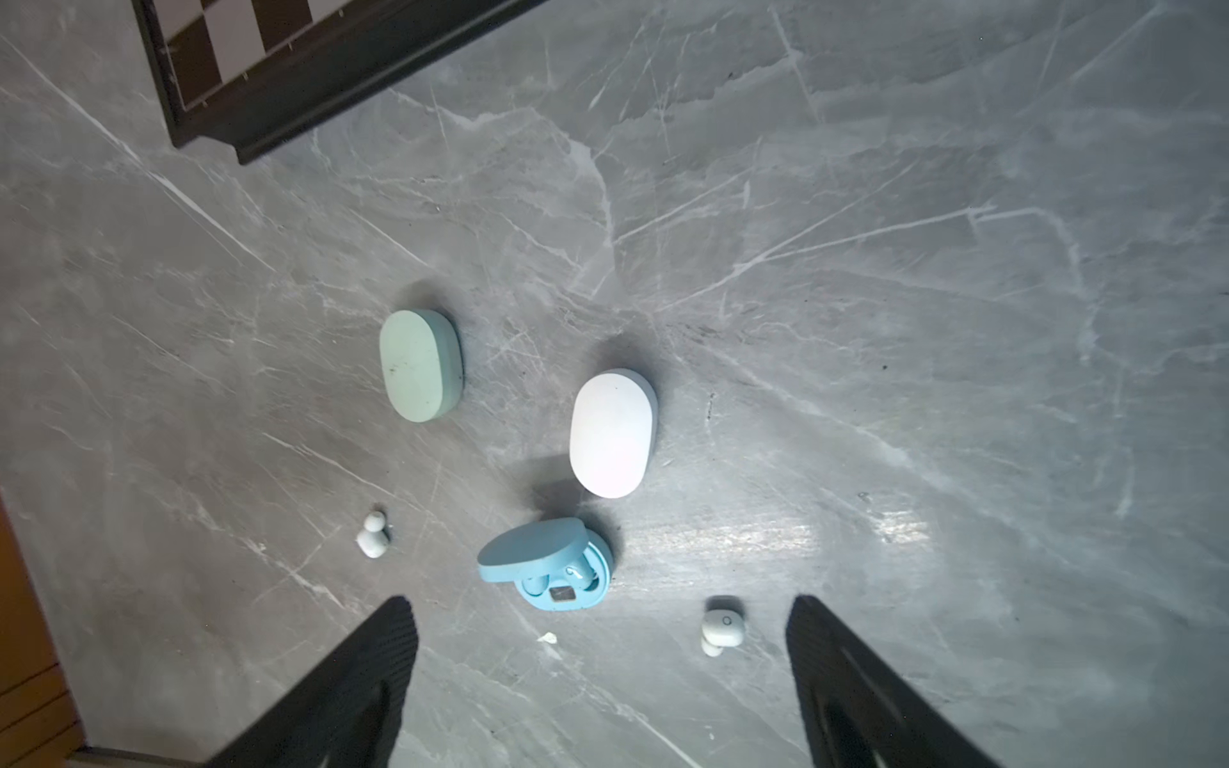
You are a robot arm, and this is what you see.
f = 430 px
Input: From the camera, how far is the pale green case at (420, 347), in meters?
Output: 0.234 m
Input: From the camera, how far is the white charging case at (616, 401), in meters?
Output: 0.204 m
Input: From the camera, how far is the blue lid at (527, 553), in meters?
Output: 0.210 m
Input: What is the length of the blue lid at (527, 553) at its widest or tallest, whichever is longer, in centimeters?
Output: 5.5 cm
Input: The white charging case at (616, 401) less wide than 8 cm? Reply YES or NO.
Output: YES
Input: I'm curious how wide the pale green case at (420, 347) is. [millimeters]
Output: 43 mm
